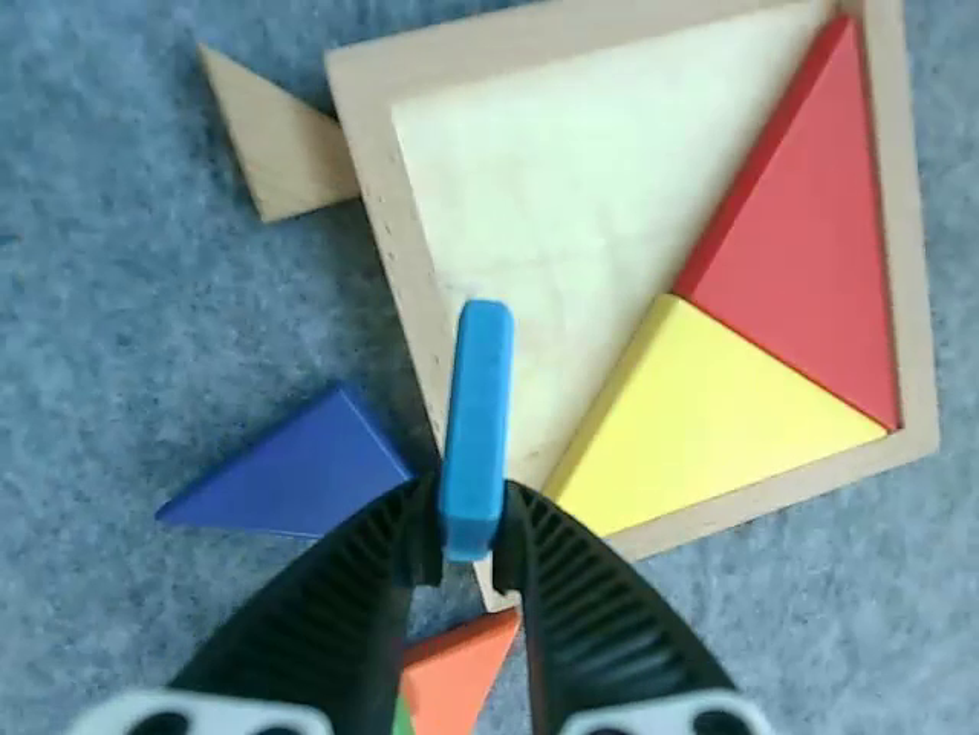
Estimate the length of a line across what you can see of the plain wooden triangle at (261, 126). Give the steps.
Actual span ≈ 1.7 cm
Endpoints: (229, 139), (314, 107)
Apparent span = √((314 - 229)² + (139 - 107)²) = 91 px
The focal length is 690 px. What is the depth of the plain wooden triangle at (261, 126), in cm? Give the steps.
Depth = focal length × actual span / apparent span = 690 × 1.7 / 91 = 12.9 cm
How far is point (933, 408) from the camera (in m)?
0.174
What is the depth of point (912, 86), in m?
0.166
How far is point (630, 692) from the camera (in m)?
0.079
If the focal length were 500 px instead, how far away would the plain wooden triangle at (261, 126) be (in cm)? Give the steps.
Depth = focal length × actual span / apparent span = 500 × 1.7 / 91 = 9.3 cm
